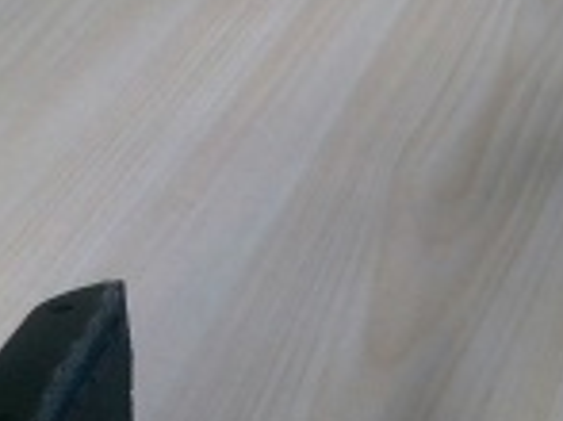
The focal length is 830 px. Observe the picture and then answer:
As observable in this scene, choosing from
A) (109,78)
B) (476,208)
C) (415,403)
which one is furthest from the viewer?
(109,78)

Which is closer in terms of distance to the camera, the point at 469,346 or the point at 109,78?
the point at 469,346

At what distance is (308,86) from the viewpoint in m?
0.23

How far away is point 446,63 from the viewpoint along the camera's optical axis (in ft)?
0.80

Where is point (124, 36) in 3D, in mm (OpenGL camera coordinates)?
(-46, 50, -247)

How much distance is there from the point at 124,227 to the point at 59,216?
0.054ft

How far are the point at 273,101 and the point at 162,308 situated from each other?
0.241 ft

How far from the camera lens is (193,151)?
21.6cm

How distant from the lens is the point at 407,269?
0.19m

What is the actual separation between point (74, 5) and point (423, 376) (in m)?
0.16

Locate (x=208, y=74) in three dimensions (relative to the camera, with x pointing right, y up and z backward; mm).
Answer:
(-20, 37, -237)

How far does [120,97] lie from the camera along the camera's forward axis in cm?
23.0

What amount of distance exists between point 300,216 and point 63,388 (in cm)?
12.8

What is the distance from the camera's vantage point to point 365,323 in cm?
18.1

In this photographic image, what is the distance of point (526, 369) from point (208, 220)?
8.1 centimetres

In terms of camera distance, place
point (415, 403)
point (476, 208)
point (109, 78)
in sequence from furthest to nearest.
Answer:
point (109, 78) > point (476, 208) > point (415, 403)

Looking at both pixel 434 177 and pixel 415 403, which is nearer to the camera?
pixel 415 403

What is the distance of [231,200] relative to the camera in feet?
0.67

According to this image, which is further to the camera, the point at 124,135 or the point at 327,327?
the point at 124,135

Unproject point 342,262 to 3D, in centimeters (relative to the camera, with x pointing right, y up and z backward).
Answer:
(1.4, -1.2, -19.3)

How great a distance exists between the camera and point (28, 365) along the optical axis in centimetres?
8.1

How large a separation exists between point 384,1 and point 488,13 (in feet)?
0.10

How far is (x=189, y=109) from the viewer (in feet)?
0.74
